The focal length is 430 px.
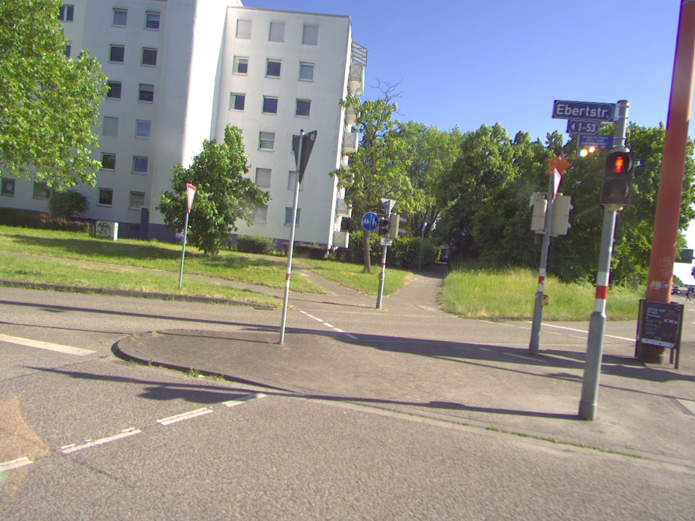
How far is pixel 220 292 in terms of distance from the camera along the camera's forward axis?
12.5 meters

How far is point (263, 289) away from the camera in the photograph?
1591cm

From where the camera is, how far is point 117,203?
34.7 meters

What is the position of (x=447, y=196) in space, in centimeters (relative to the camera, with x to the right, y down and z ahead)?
(1109, -677, 4772)

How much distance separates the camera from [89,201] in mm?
34801

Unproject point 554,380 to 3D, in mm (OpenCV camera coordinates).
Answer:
(3164, 1781, 6496)

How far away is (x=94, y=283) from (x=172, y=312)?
360 centimetres

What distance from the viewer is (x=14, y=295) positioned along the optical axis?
8.92 m

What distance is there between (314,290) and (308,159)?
10.3 m

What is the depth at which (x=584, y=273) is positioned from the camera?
2989cm

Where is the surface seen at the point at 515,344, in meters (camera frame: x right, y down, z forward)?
(3.77, 1.81, 9.56)

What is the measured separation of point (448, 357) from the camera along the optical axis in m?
7.33

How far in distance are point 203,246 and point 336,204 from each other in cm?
1697

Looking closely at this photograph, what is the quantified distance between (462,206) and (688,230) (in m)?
21.5

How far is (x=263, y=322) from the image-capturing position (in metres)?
9.07

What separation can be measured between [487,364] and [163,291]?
8.39 metres

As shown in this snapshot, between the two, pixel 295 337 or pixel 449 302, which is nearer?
pixel 295 337

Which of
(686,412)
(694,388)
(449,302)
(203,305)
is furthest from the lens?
(449,302)

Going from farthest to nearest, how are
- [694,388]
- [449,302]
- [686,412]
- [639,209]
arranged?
[639,209], [449,302], [694,388], [686,412]

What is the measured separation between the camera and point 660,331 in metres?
8.76

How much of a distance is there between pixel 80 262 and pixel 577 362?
16.7 m

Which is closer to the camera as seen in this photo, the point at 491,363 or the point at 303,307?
the point at 491,363

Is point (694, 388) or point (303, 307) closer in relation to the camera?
point (694, 388)
